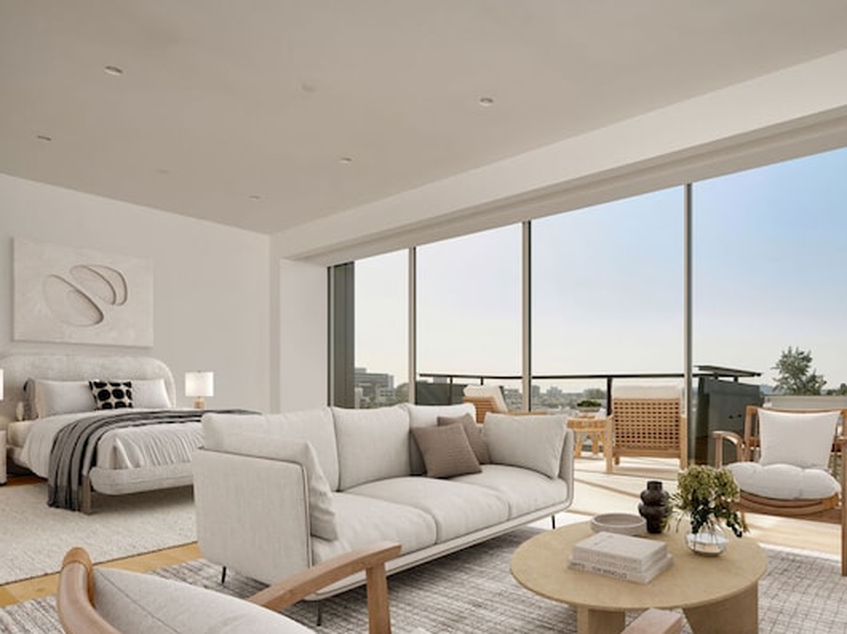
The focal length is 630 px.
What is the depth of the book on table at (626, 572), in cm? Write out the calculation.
Edges: (569, 566), (671, 562)
Physical span: about 33.4 cm
Span in the image = sqrt((671 - 569)^2 + (566 - 562)^2) = 102 px
Depth = focal length * physical span / span in the image = 630 * 33.4 / 102 = 206.3 cm
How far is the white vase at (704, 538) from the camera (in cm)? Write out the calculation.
Edges: (686, 540), (727, 540)
Physical span: about 15.2 cm
Span in the image = 727 - 686 = 41 px
Depth = focal length * physical span / span in the image = 630 * 15.2 / 41 = 233.6 cm
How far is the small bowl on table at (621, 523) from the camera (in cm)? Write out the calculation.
Edges: (590, 520), (646, 526)
Physical span: about 22.5 cm
Span in the image = sqrt((646 - 590)^2 + (526 - 520)^2) = 56 px
Depth = focal length * physical span / span in the image = 630 * 22.5 / 56 = 253.1 cm
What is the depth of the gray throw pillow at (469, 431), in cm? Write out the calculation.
Edges: (439, 416), (489, 462)
Physical span: about 41.9 cm
Span in the image = sqrt((489 - 439)^2 + (462 - 416)^2) = 68 px
Depth = focal length * physical span / span in the image = 630 * 41.9 / 68 = 388.2 cm
